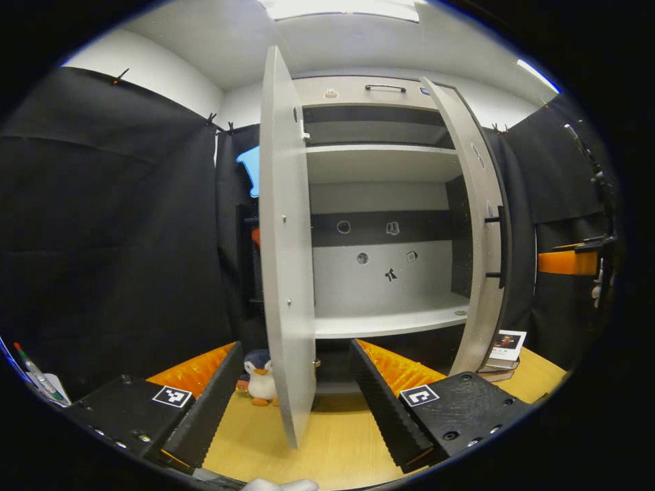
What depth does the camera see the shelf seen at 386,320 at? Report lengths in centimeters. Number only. 48.5
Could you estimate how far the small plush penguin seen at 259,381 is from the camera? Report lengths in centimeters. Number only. 58.7
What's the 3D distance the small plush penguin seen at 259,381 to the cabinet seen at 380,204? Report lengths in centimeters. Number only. 78.5
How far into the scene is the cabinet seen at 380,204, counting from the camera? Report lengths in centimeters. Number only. 69.0
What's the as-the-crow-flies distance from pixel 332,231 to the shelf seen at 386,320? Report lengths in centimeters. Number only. 35.0
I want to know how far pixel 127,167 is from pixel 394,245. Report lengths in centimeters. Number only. 98.8
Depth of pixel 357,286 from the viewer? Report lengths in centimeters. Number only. 70.1
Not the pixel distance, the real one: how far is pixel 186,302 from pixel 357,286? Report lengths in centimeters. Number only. 72.5
